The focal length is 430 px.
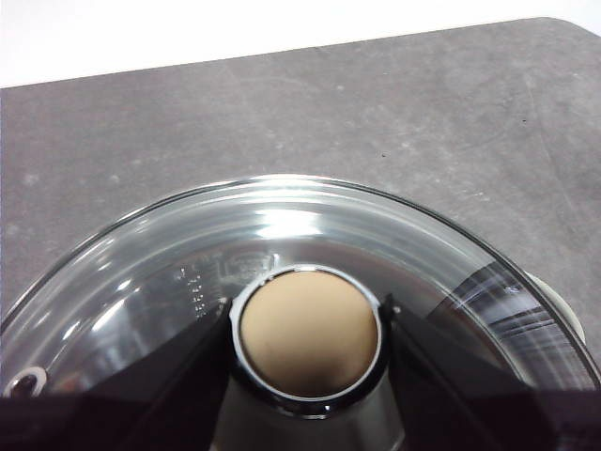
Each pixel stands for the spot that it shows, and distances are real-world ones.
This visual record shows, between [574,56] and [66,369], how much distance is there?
856 millimetres

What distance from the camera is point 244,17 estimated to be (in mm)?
616

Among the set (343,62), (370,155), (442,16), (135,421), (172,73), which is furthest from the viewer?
(442,16)

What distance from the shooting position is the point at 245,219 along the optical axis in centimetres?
19.0

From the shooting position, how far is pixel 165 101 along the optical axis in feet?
1.803

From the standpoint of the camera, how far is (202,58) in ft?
2.075

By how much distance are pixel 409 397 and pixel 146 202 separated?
371 mm

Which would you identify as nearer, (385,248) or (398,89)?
(385,248)

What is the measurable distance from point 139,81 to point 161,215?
469mm

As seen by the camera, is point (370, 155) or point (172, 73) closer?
point (370, 155)

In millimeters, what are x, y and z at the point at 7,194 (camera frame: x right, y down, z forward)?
(-302, -32, 430)

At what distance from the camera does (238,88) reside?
0.581 meters

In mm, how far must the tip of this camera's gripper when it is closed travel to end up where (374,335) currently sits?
25

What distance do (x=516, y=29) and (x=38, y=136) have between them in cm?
80.1

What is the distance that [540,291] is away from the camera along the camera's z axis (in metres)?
0.169

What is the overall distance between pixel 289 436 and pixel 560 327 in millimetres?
110

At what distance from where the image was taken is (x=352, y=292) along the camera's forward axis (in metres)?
0.124

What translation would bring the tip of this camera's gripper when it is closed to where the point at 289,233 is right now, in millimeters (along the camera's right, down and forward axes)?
(-8, -24, 56)

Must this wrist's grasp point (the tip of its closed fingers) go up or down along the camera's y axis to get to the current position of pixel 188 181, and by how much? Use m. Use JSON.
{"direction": "up", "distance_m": 0.073}

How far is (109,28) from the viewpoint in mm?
557

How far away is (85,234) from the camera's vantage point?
39.6 cm

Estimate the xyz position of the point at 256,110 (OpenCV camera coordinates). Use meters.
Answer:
(-0.065, -0.148, 0.546)

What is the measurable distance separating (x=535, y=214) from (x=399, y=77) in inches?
11.61

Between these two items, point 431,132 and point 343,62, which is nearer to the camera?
point 431,132

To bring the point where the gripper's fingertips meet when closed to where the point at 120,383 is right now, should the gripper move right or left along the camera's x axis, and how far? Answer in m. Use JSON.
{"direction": "left", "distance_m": 0.036}

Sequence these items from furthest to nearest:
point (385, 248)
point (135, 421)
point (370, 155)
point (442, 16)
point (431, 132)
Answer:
point (442, 16), point (431, 132), point (370, 155), point (385, 248), point (135, 421)

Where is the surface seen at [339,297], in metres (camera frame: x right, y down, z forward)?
(0.009, 0.021, 0.123)
